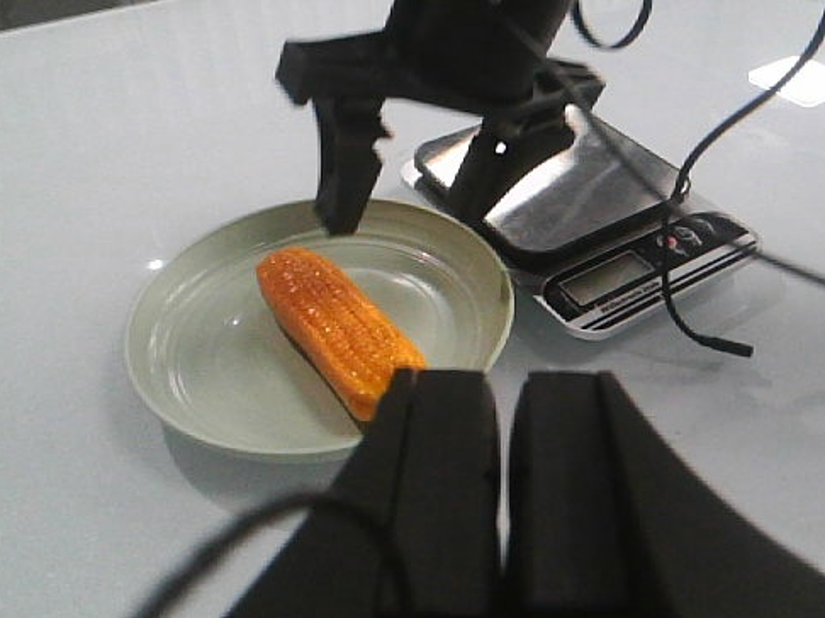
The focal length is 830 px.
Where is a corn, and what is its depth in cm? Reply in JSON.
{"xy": [353, 343], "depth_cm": 39.0}
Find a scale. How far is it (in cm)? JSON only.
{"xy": [576, 230], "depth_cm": 47.3}
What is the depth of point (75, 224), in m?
0.539
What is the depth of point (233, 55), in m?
0.748
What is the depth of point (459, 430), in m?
0.096
